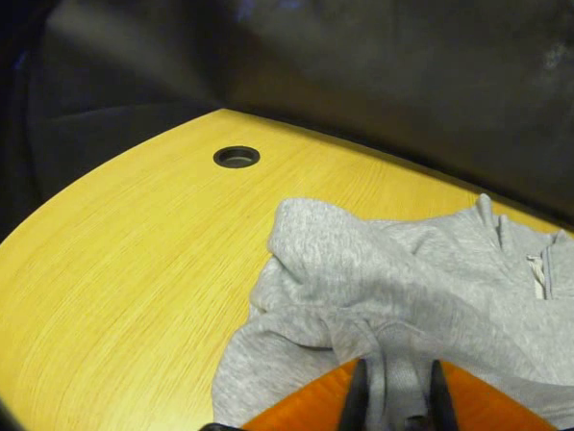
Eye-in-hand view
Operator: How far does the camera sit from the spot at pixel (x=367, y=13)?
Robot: 27.2 cm
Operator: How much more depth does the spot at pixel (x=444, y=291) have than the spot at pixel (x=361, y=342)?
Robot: 3.3 cm
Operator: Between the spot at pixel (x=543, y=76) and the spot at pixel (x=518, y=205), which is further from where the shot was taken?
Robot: The spot at pixel (x=518, y=205)
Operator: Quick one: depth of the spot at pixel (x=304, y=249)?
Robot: 19.0 cm
